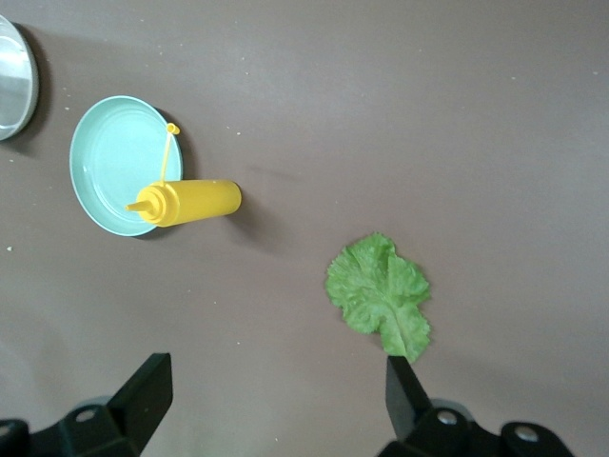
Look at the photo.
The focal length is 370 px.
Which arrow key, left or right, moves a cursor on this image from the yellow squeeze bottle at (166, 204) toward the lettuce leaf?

right

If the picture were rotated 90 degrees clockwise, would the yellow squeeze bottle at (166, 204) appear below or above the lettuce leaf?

above

